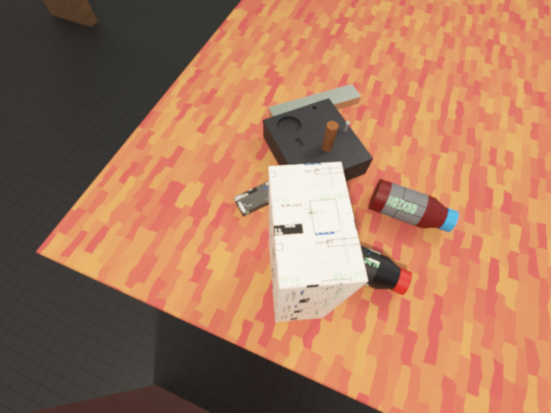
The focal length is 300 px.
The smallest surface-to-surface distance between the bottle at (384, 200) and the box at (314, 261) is 0.090 meters.
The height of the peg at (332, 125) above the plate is 0.044 meters.
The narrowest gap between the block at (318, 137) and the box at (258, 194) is 0.023 meters.
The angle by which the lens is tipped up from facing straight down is 27 deg.
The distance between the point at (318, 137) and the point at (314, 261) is 0.274 meters.
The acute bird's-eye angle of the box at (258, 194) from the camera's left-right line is 29 deg.
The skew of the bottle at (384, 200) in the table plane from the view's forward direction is 69 deg.
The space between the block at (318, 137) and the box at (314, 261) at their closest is 0.067 meters.
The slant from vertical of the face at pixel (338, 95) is 90 deg.
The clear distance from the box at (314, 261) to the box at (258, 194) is 0.056 meters.
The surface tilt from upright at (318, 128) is 90 deg.
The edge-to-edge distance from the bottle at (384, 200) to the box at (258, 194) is 0.122 meters.
